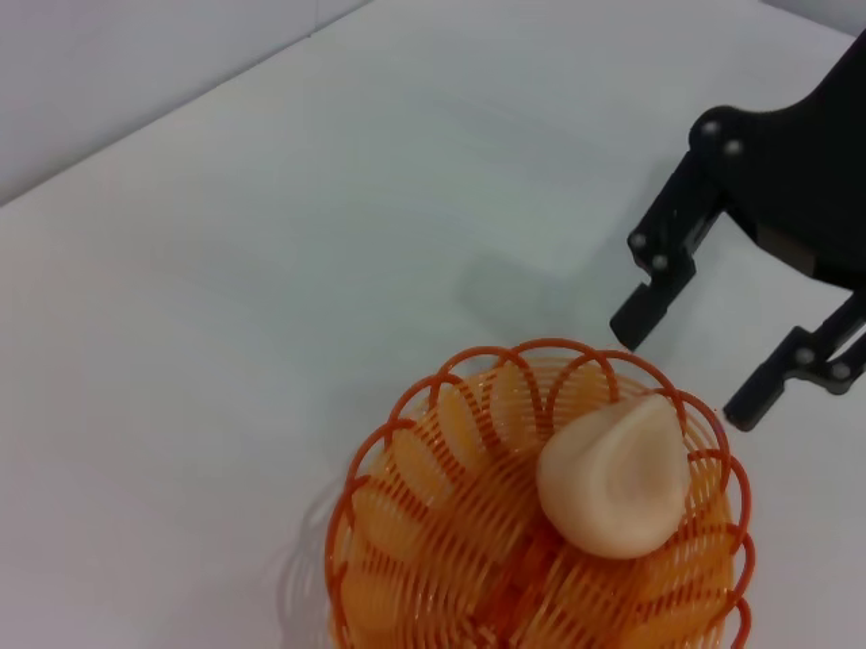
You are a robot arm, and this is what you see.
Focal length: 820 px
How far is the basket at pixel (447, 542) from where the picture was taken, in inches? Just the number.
11.8
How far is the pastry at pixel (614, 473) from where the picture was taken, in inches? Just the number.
11.2
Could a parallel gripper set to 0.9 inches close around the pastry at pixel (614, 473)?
No.
